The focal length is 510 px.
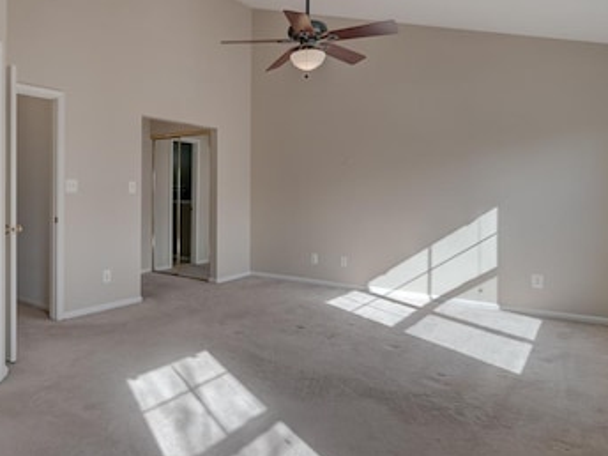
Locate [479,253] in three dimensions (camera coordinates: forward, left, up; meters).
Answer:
(5.53, -1.78, -0.24)

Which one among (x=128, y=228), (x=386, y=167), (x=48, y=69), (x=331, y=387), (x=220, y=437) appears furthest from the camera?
(x=386, y=167)

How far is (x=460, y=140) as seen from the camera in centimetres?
551

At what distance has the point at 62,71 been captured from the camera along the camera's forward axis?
4.13 m

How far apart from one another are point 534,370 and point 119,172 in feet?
12.7

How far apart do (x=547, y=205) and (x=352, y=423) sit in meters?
3.42

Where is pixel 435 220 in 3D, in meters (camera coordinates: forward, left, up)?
(5.71, -1.39, 0.10)

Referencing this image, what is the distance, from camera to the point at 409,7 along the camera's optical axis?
4.96 meters

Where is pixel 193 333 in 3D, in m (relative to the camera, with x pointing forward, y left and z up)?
(4.22, 0.94, -0.87)

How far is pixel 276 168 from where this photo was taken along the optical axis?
21.9ft

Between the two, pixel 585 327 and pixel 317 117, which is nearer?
pixel 585 327

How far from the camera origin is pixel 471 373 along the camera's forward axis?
364cm

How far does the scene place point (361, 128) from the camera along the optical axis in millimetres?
6042

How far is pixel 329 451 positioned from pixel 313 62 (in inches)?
115

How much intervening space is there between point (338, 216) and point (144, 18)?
3.17m

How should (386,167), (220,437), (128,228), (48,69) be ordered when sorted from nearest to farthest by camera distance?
(220,437) → (48,69) → (128,228) → (386,167)

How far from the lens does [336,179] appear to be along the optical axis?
247 inches

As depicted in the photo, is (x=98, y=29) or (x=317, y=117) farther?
(x=317, y=117)

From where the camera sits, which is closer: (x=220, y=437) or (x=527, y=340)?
(x=220, y=437)

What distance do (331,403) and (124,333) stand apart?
6.48 ft

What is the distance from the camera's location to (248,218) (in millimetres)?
6855

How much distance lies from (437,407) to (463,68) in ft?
12.2

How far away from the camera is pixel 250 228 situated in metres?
6.91
